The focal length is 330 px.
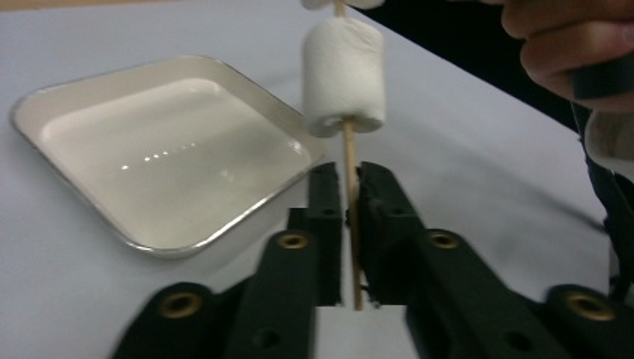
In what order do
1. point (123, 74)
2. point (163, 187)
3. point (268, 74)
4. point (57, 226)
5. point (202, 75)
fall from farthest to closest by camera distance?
point (268, 74), point (202, 75), point (123, 74), point (163, 187), point (57, 226)

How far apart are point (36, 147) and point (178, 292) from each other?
167 mm

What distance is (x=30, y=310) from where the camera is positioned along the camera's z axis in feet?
0.45

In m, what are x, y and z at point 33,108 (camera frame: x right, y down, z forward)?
(-0.170, -0.043, 0.193)

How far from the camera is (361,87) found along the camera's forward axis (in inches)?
4.48

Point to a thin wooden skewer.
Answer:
(347, 160)

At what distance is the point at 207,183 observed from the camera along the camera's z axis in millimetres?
206

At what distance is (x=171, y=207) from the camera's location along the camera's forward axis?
7.35 inches

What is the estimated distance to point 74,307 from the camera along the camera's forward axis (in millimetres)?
141

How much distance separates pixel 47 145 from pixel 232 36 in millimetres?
221

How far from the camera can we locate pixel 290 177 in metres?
0.23

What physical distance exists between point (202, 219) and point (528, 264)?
0.23 meters

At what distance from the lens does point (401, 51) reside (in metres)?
0.45

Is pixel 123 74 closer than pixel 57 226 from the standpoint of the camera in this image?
No

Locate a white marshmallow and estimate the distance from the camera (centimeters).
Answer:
(344, 74), 11.5 centimeters

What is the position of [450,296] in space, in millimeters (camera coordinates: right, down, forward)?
(23, 20, 56)

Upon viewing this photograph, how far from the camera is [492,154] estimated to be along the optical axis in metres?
0.33

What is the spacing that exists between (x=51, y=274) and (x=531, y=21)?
235 mm

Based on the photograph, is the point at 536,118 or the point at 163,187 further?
the point at 536,118
